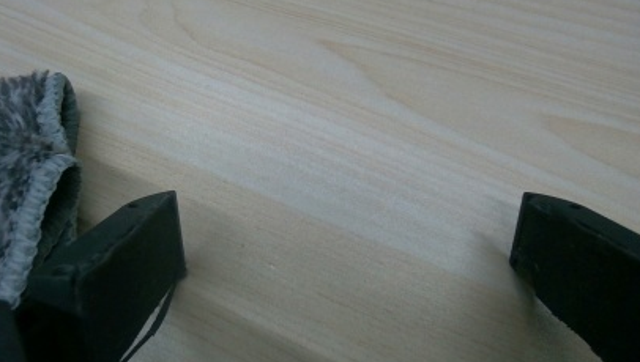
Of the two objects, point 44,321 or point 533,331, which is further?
point 533,331

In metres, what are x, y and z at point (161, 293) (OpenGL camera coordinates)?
(-0.034, -0.024, -0.072)

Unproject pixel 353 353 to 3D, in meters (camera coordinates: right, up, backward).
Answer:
(0.009, -0.044, -0.087)

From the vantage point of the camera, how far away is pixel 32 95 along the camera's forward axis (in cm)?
10.5

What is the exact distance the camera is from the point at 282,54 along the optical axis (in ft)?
0.437

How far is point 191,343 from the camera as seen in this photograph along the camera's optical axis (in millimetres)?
88

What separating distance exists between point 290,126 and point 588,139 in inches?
3.99

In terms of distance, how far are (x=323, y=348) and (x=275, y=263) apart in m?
0.026

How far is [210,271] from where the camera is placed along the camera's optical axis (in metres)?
0.096

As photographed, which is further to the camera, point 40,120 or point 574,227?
point 40,120

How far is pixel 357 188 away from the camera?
0.108 metres

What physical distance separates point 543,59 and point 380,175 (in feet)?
0.276

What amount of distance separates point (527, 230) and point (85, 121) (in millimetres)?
140

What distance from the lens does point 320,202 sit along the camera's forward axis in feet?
0.347

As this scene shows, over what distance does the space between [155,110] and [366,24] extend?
90 millimetres

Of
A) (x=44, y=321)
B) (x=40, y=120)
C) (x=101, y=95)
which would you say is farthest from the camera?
(x=101, y=95)

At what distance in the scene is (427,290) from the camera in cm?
9.4

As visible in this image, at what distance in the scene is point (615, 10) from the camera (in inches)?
5.72

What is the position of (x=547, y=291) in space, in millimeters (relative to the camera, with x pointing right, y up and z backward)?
(50, -25, -76)

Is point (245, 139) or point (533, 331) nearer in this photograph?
point (533, 331)

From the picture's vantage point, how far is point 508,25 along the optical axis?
0.141 m

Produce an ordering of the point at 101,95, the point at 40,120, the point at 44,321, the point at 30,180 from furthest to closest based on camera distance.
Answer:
the point at 101,95
the point at 40,120
the point at 30,180
the point at 44,321

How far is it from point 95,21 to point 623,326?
0.193m
